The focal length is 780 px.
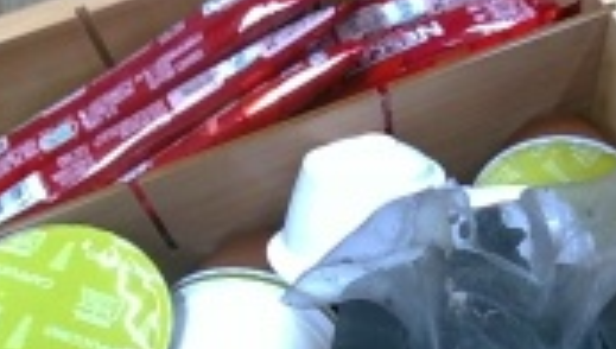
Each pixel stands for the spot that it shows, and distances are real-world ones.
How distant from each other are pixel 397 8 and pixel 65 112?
107 millimetres

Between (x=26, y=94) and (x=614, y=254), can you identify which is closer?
(x=614, y=254)

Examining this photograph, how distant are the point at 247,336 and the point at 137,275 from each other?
0.104 ft

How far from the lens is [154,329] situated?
0.191 m

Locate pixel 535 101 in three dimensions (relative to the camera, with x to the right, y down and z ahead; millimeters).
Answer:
(67, -22, 226)

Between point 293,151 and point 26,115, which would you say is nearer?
point 293,151

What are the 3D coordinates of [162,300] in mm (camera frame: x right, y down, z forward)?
(-35, 32, 196)

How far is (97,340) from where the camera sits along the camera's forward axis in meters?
0.188

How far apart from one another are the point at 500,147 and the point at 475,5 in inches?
1.81

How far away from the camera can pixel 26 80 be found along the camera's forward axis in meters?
0.257

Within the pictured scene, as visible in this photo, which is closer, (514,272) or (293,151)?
(514,272)

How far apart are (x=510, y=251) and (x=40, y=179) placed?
0.560 ft

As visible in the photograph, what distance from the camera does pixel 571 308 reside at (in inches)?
3.56

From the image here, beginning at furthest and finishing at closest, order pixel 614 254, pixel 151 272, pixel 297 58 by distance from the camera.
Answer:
pixel 297 58
pixel 151 272
pixel 614 254

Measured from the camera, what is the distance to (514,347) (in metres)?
0.091

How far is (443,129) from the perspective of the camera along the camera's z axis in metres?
0.222

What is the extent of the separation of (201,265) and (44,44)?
0.081 metres

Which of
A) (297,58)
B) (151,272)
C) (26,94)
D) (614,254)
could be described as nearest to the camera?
(614,254)

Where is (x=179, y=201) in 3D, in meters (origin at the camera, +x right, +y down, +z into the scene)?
(-0.033, 0.008, 0.215)

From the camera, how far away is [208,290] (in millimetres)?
200

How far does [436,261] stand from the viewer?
0.329ft

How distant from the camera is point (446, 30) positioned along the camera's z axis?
0.239m
